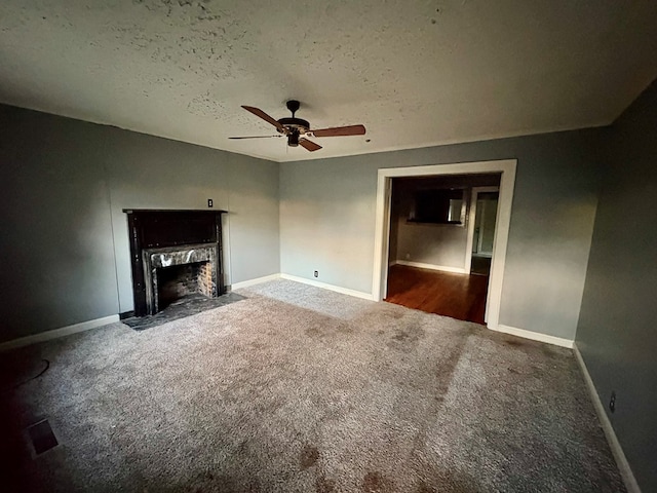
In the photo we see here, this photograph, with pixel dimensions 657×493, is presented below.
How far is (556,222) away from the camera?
282 cm

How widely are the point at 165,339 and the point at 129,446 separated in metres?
1.40

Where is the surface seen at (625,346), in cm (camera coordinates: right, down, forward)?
(185, 62, 166)

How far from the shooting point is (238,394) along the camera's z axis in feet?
6.59

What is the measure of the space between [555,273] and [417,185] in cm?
416

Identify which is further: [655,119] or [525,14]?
[655,119]

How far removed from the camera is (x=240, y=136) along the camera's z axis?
341 centimetres

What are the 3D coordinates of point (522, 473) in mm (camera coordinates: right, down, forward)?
(1043, 1226, 1438)

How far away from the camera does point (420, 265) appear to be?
681cm

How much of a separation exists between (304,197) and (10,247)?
3604 millimetres

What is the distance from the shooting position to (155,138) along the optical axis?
136 inches

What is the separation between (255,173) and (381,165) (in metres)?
2.22

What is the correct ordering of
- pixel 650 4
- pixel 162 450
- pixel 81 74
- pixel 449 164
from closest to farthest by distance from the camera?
pixel 650 4 → pixel 162 450 → pixel 81 74 → pixel 449 164

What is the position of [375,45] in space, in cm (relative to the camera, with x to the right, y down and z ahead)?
(26, -112, 149)

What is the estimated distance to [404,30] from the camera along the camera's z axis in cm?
136

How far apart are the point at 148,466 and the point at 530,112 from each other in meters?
3.73

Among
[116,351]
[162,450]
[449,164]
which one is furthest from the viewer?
[449,164]

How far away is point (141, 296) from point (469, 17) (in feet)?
13.4

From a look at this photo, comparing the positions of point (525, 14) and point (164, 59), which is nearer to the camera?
point (525, 14)

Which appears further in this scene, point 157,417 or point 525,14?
point 157,417

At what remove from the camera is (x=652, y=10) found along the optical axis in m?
1.14

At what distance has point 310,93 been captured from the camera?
2.12 m

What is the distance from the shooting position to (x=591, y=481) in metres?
1.41
